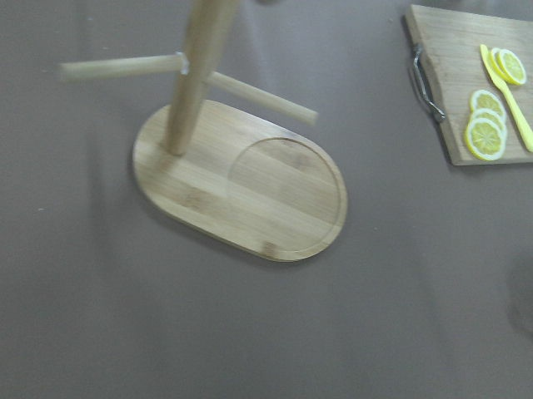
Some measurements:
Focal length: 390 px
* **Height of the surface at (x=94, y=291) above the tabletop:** 0.0 cm
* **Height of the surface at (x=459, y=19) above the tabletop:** 1.9 cm
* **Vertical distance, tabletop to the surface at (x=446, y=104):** 1.8 cm
